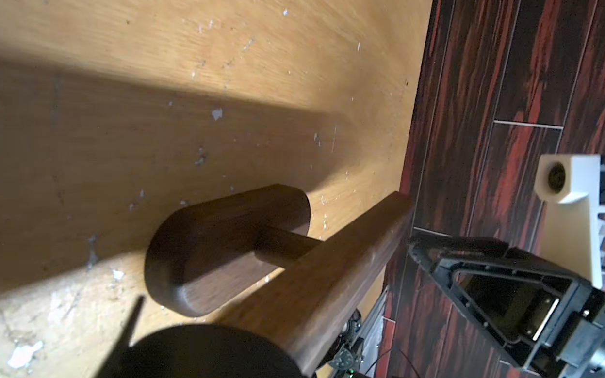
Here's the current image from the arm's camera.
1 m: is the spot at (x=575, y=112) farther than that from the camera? no
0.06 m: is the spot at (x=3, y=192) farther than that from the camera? yes
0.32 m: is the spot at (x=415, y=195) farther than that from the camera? yes
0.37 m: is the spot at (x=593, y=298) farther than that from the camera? no
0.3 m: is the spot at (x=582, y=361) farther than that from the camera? no
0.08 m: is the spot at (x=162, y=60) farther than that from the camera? yes
